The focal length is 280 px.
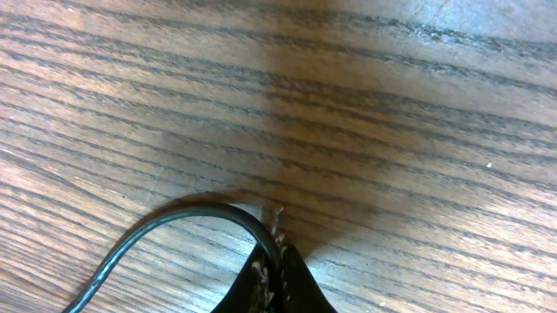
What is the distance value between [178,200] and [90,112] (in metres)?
0.038

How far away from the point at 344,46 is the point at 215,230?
0.227ft

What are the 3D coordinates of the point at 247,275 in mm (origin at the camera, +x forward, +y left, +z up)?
(69, 8, -29)

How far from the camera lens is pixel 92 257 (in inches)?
4.26

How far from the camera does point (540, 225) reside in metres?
0.081

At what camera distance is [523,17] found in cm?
6.3

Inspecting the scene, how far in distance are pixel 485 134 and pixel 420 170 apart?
0.018 m

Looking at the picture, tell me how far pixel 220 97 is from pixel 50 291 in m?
0.117

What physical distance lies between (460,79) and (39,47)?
11.4cm

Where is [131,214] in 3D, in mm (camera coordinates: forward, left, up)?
(98, 51, -20)

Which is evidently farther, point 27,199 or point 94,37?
point 27,199

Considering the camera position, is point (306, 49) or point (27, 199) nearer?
point (306, 49)

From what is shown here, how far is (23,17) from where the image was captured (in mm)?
77

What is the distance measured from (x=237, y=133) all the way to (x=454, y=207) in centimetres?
6.7

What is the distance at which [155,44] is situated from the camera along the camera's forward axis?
75mm

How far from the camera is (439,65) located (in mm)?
69

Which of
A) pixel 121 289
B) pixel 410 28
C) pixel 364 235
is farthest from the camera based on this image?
pixel 121 289

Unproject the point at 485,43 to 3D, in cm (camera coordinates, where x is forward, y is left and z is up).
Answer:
(6.6, -4.9, 2.7)

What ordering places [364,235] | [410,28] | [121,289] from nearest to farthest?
[410,28]
[364,235]
[121,289]

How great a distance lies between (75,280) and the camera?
0.376ft

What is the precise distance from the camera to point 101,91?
8.2 centimetres

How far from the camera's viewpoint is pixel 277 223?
9.2 cm

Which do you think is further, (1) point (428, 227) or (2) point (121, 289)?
(2) point (121, 289)
